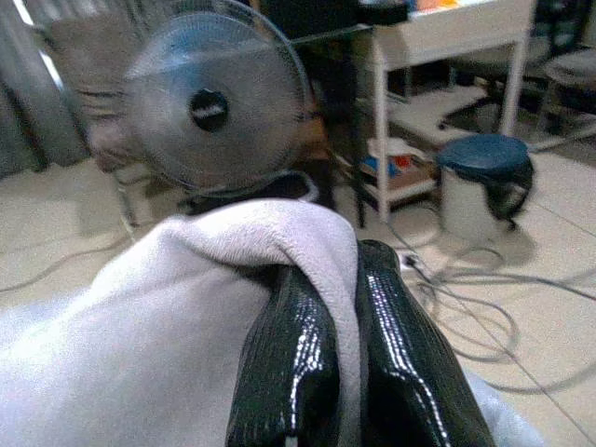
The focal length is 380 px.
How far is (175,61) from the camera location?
2.767ft

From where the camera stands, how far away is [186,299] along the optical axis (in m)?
0.09

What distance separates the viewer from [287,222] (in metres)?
0.08

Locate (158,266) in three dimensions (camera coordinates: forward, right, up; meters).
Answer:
(0.097, -0.036, -0.011)

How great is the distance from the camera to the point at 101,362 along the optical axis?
0.09 m

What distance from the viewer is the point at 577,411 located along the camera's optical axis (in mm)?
777

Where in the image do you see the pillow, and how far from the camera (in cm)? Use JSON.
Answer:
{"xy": [158, 326], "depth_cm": 9.1}

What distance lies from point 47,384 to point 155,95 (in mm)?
872

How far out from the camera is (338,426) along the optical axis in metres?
0.06

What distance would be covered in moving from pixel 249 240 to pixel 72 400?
54 millimetres

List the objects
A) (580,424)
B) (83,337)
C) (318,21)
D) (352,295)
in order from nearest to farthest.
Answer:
1. (352,295)
2. (83,337)
3. (580,424)
4. (318,21)

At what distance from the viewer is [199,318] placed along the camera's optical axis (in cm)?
9.0

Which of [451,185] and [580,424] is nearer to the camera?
[580,424]

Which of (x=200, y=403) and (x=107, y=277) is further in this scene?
(x=107, y=277)

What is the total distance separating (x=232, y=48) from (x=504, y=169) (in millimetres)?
759

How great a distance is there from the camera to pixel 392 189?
51.71 inches

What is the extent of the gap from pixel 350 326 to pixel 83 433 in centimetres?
6.5

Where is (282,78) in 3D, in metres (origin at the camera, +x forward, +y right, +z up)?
(0.855, -0.041, 0.328)
